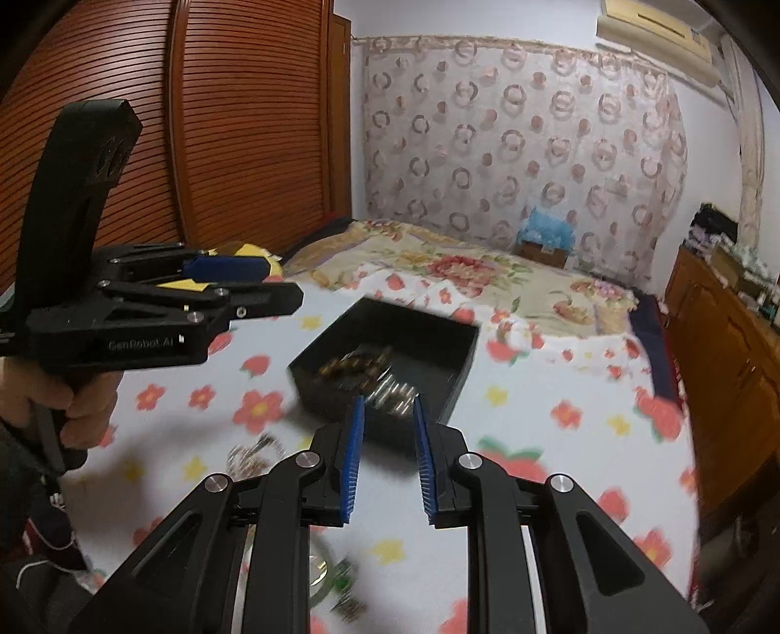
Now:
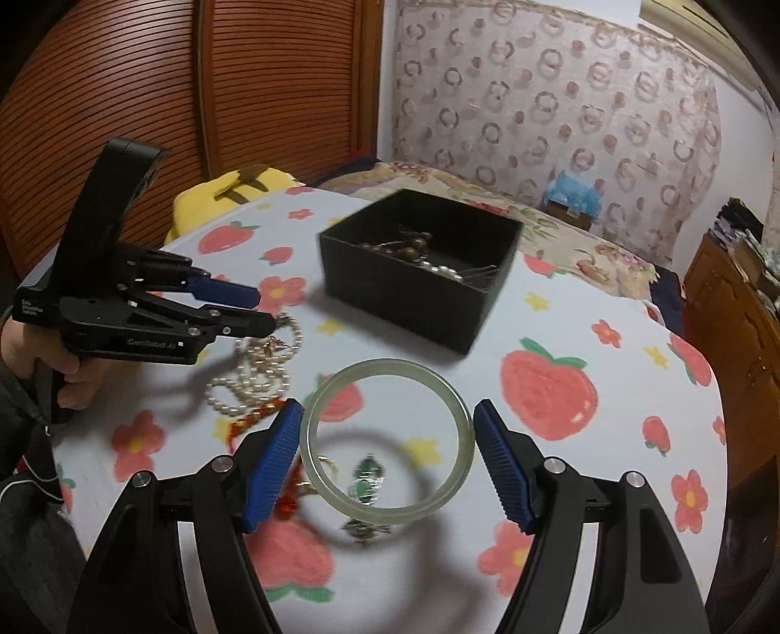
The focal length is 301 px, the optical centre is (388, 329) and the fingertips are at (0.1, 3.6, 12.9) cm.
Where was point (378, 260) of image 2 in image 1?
[340, 396]
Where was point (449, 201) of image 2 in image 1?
[409, 304]
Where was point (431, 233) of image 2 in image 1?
[393, 346]
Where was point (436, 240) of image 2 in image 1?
[399, 348]
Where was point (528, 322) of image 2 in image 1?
[487, 419]
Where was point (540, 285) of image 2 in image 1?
[500, 376]
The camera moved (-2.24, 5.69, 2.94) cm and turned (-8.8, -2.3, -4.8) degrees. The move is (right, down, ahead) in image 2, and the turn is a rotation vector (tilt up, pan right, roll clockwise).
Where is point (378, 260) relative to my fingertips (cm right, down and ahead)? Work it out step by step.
Same point in image 1: (340, 396)
Lens distortion: small
Corrected for the turn = (340, 396) rotated by (8.8, 2.3, 4.8) degrees = (350, 345)
Disparity in y = 345 − 260 = 85 px
Pixels from centre = 345 − 329 = 16 px
Depth = (focal length × move down − pixels from centre × move ahead) / disparity = (301 × 5.69 − 16 × 2.94) / 85 = (1712.69 − 47.04) / 85 = 1665.65 / 85 = 19.6 cm
Right of the camera = (x − centre x) × depth / focal length = (378 − 388) × 19.6 / 301 = -0.7 cm
Down from the camera = (y − centre y) × depth / focal length = (260 − 329) × 19.6 / 301 = -4.5 cm
From the fingertips = (right, down, depth) − fingertips = (-0.7, -4.5, 19.6) − (0.1, 3.6, 12.9) = (-0.8, -8.1, 6.7) cm
Is that point where the fingertips would close? no
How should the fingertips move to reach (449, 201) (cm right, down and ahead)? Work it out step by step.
Same point in image 1: (409, 304)
Lens distortion: too large to triangulate
Depth ≈ 26.5 cm
Right of the camera ≈ 5.8 cm
Down from the camera ≈ -12.2 cm
From the fingertips = (right, down, depth) − fingertips = (5.8, -12.2, 26.5) − (0.1, 3.6, 12.9) = (5.7, -15.8, 13.6) cm
Is that point where the fingertips would close? no
